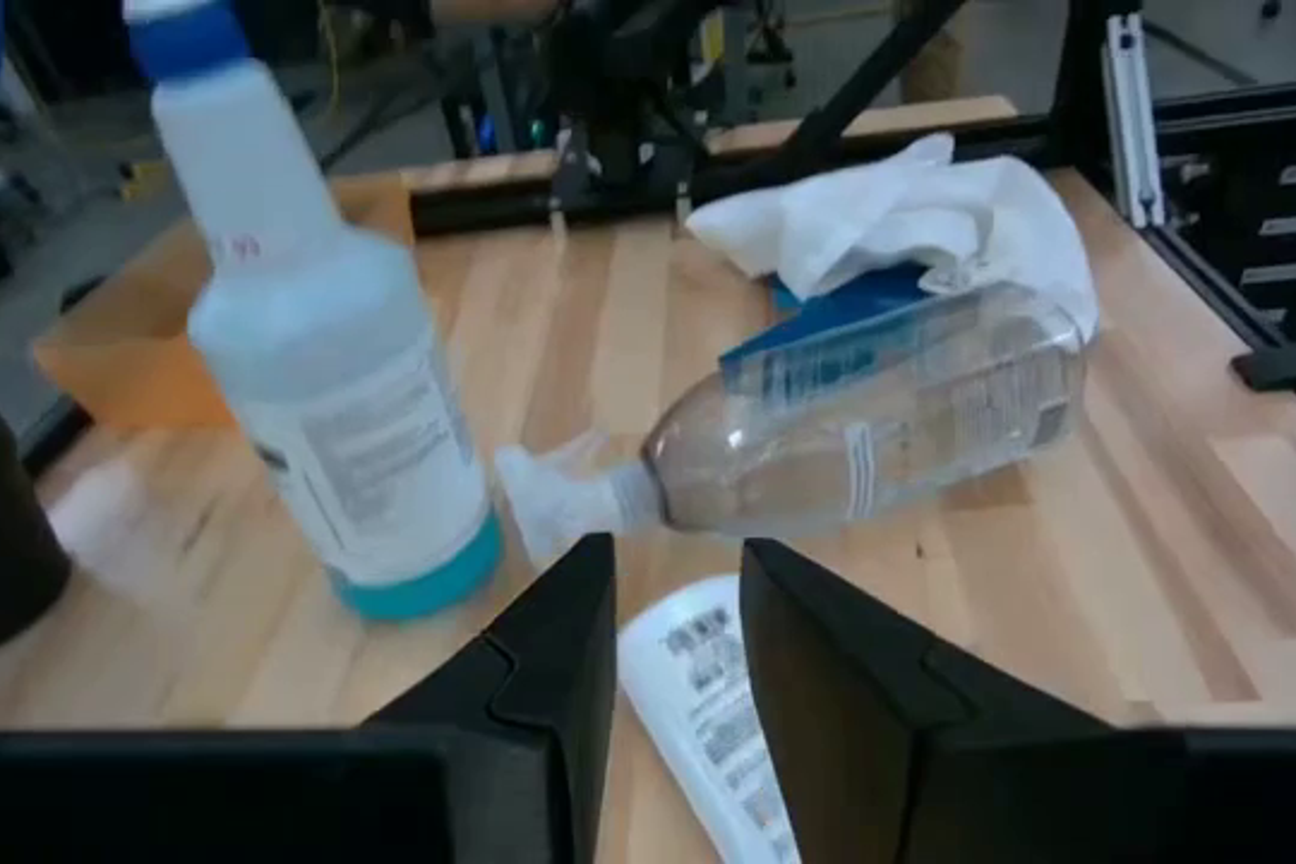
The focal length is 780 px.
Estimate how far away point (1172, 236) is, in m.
0.513
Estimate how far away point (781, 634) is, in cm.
8.6
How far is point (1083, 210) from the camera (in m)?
0.561
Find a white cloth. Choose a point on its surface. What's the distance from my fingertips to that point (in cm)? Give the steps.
Where the fingertips would meet: at (686, 575), depth ≈ 11.0 cm
White cloth: at (970, 217), depth ≈ 47.8 cm
Ahead = object depth − fingertip depth = 47.8 − 11.0 = 36.8 cm
Right of the fingertips ≈ 21.0 cm
Down from the fingertips ≈ -15.7 cm
Total distance = √(ahead² + right² + down²) = √(36.8² + 21.0² + (-15.7)²) = 45.2 cm
